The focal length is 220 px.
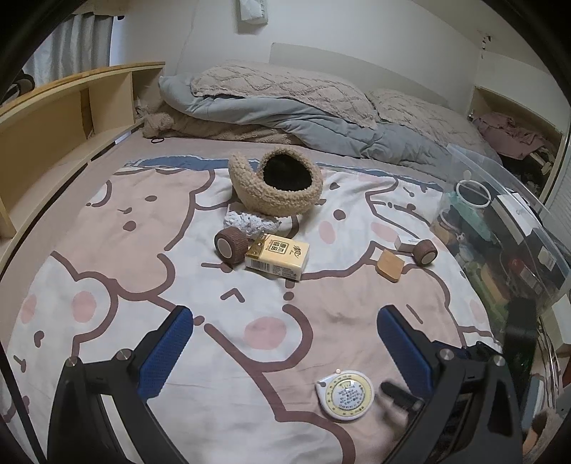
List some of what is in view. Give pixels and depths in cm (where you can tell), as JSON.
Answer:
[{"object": "fuzzy hat", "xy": [277, 187]}, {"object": "yellow box", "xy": [277, 259], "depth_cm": 26.8}, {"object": "wooden block", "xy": [391, 266], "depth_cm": 30.3}, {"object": "clear bin", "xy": [518, 228]}]

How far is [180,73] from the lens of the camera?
0.78 meters

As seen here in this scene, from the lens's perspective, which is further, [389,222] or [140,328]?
[389,222]

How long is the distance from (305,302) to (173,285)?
16.3 cm

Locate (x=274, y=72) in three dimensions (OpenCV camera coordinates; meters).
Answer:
(-0.034, -0.646, 0.635)

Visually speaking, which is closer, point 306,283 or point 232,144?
point 306,283

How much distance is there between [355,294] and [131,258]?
0.31 m

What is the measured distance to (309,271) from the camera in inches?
11.30

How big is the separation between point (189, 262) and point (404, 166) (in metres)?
0.80

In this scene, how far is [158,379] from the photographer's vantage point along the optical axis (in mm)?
66

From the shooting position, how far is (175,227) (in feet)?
1.07

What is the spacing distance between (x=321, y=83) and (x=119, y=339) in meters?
0.88

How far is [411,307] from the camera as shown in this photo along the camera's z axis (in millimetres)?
257

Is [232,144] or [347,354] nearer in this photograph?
[347,354]

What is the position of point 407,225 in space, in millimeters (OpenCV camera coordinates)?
(257, -40, 401)

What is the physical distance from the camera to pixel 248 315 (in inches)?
9.21

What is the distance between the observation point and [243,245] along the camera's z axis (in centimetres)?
27.8

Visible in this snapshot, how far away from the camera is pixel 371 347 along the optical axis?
0.21 metres
